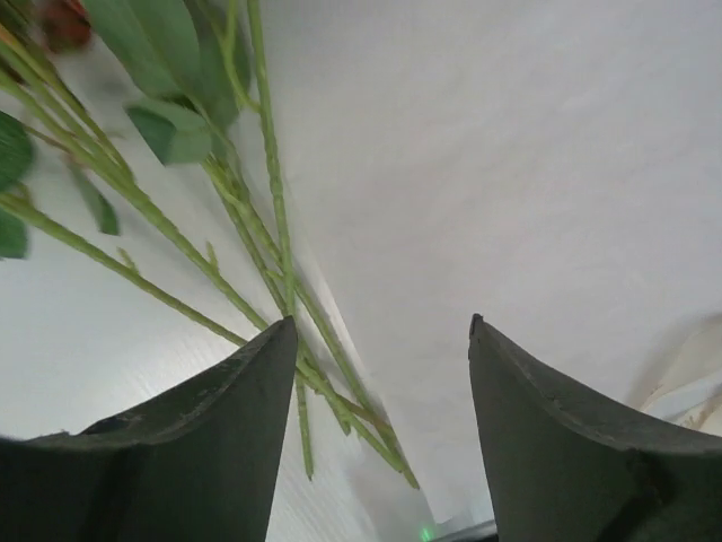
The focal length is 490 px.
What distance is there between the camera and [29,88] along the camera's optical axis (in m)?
0.20

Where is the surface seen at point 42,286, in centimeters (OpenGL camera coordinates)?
(-16.1, -0.8, -25.4)

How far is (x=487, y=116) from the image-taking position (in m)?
0.23

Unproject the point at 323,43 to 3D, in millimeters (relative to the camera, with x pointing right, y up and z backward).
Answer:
(-17, 101, -216)

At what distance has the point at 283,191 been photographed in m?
0.24

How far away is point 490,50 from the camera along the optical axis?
222 millimetres

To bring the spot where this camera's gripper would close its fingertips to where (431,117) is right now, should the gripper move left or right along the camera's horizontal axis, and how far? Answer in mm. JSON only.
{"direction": "right", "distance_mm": 28}

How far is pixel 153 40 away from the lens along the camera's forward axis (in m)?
0.19

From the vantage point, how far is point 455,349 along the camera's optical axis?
287 mm

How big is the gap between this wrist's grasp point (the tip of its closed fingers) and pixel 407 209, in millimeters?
113

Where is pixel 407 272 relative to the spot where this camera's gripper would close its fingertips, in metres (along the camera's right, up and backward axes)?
(0.019, 0.016, -0.115)

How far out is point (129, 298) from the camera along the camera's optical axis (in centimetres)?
25.9

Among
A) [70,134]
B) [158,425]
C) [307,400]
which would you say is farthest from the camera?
[307,400]

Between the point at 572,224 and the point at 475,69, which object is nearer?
the point at 475,69

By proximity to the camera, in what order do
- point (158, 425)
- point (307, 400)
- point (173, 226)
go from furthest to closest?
point (307, 400), point (173, 226), point (158, 425)

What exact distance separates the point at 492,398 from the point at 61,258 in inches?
8.95

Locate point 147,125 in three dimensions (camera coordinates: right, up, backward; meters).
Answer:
(-0.085, 0.058, -0.198)

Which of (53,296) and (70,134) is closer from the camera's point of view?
(70,134)

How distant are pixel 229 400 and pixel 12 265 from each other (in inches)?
8.73

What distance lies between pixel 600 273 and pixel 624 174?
58mm

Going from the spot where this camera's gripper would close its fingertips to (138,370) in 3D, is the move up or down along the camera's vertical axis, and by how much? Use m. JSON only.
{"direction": "down", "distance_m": 0.039}

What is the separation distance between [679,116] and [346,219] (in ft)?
0.59

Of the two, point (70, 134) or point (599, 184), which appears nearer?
point (70, 134)

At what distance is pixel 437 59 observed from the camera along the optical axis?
22.2cm

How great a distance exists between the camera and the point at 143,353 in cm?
27.4

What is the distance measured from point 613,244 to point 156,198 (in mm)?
243

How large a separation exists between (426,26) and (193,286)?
0.562 ft
